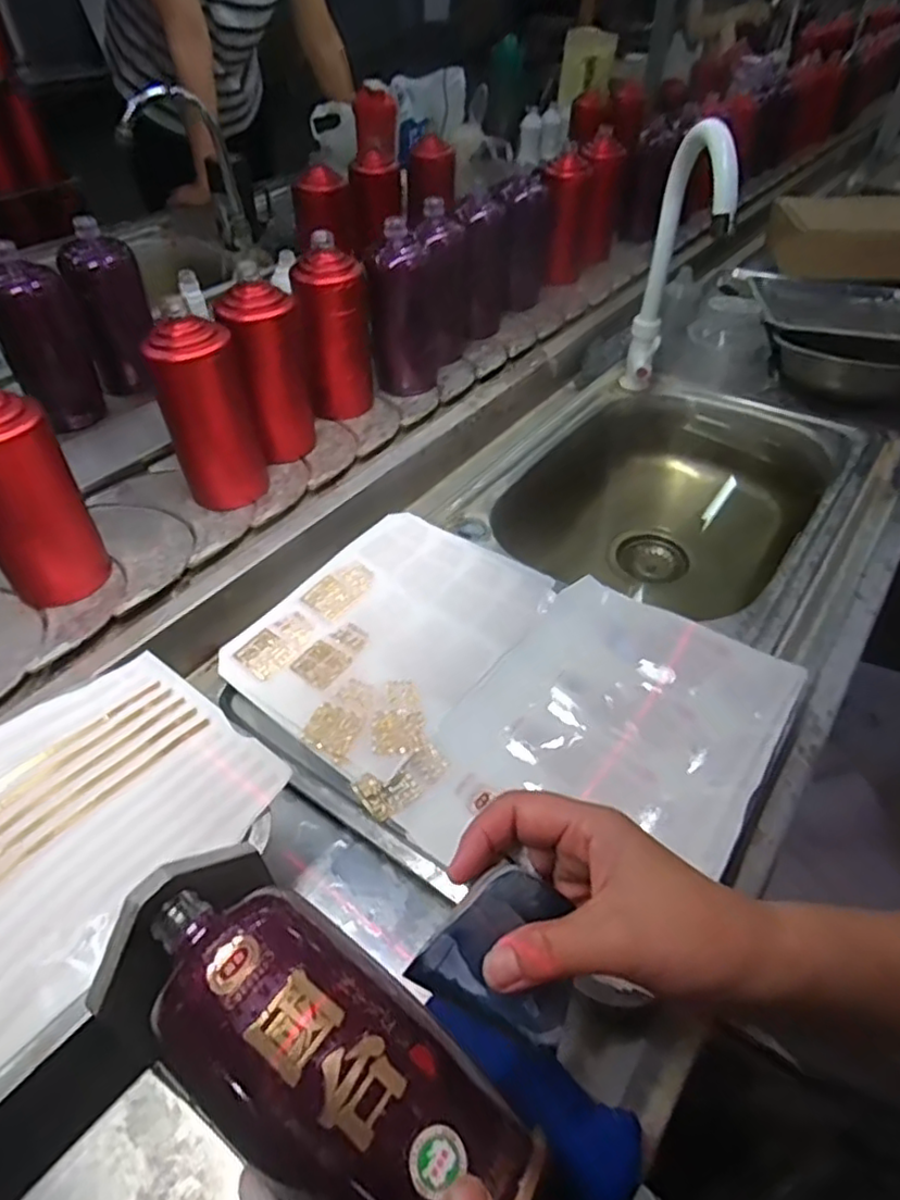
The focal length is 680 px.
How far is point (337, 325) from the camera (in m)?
0.733
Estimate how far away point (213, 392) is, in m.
0.613
